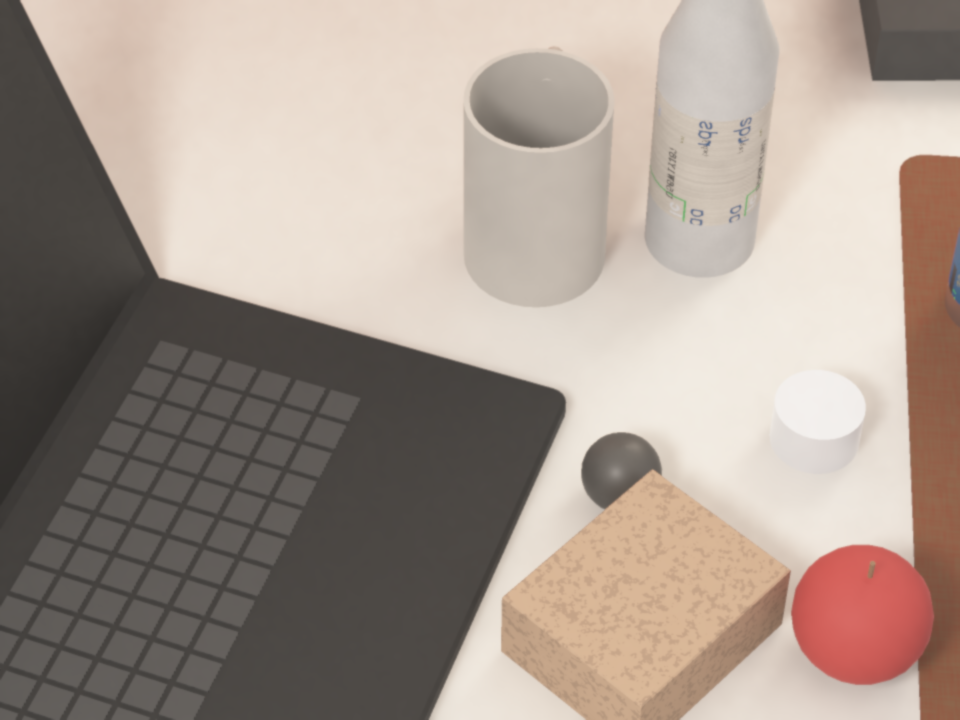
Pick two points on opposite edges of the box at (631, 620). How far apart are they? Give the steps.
True size ≈ 11.4 cm
Opposite edges: (553, 693), (731, 527)
Size in the image = √((731 − 553)² + (693 − 527)²) = 243 px
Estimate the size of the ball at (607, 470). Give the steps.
True size ≈ 3.8 cm
Opposite edges: (583, 485), (650, 444)
Size in the image = √((650 − 583)² + (485 − 444)²) = 79 px
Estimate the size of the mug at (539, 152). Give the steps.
True size ≈ 13.6 cm
Opposite edges: (539, 48), (539, 306)
Size in the image = 306 − 48 = 258 px
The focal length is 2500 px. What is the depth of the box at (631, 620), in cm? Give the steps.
Distance = focal length × true size ÷ size in the image = 2500 × 11.4 ÷ 243 = 117.3 cm
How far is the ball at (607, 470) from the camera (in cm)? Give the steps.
Distance = focal length × true size ÷ size in the image = 2500 × 3.8 ÷ 79 = 120.3 cm
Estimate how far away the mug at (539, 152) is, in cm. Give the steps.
Distance = focal length × true size ÷ size in the image = 2500 × 13.6 ÷ 258 = 131.8 cm
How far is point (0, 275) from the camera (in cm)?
119.6
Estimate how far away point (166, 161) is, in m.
1.389
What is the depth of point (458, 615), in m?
1.176
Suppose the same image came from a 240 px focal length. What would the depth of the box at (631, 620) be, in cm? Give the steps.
Distance = focal length × true size ÷ size in the image = 240 × 11.4 ÷ 243 = 11.3 cm
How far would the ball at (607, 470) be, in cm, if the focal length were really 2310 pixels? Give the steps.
Distance = focal length × true size ÷ size in the image = 2310 × 3.8 ÷ 79 = 111.1 cm
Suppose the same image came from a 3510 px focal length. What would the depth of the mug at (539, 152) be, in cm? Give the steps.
Distance = focal length × true size ÷ size in the image = 3510 × 13.6 ÷ 258 = 185.0 cm
